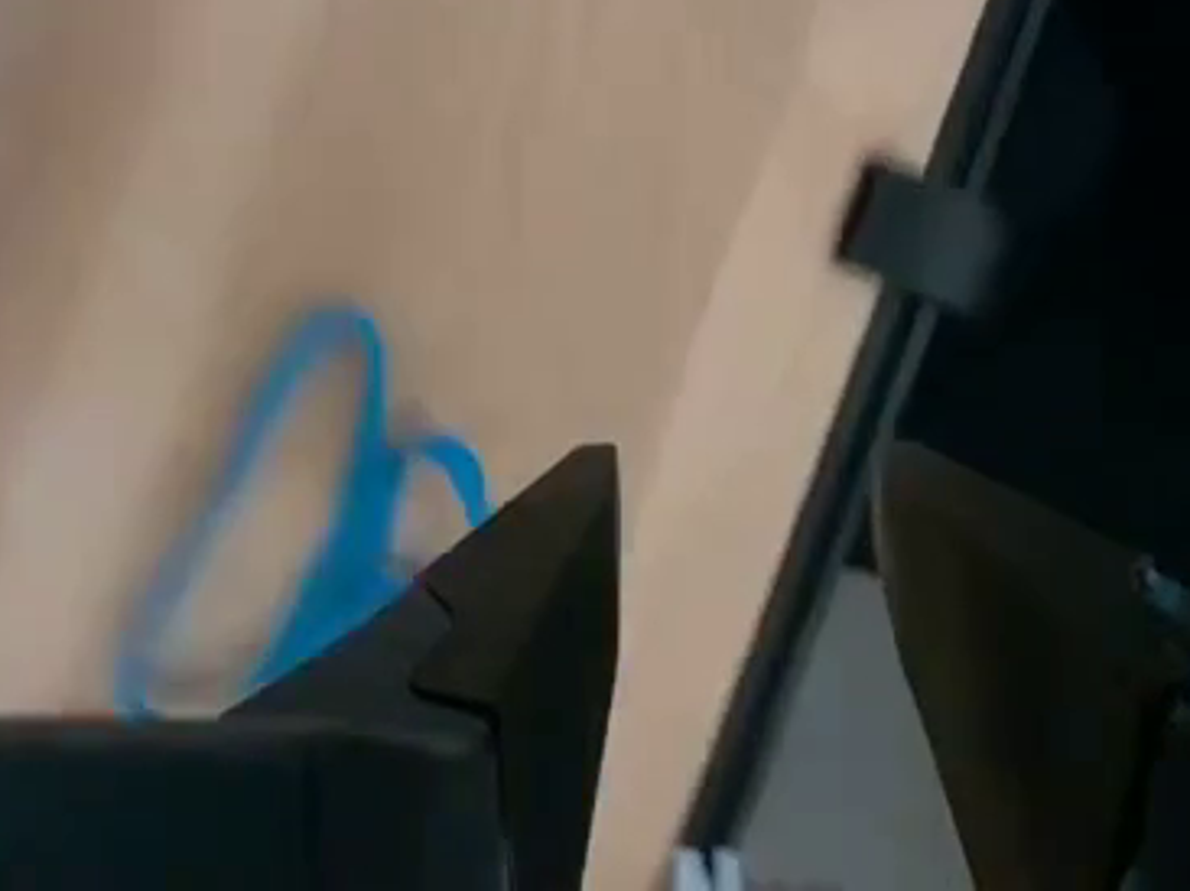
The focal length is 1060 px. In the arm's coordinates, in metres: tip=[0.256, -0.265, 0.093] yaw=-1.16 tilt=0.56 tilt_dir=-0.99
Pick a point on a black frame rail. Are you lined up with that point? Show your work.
Black frame rail: pixel (824, 528)
Where the gripper would land: (414, 302)
Gap right in the image ≈ 0.098 m
Gap up in the image ≈ -0.068 m
Image right, in the arm's axes = (cos(yaw), sin(yaw)) = (cos(-1.16), sin(-1.16)) = (0.399, -0.917)
Image up, in the arm's axes = (-sin(yaw), cos(yaw)) = (0.917, 0.399)
Move = gap right × image right + gap up × image up = 0.098 × (0.399, -0.917) + (-0.068) × (0.917, 0.399) = (-0.023, -0.117) m
New position = tip + move = (0.256, -0.265) + (-0.023, -0.117) = (0.233, -0.382) m
Length of the move = √((-0.023)² + (-0.117)²) = 0.119 m
Lined up (within 0.02 m)? 0.119 ≥ 0.02, so no
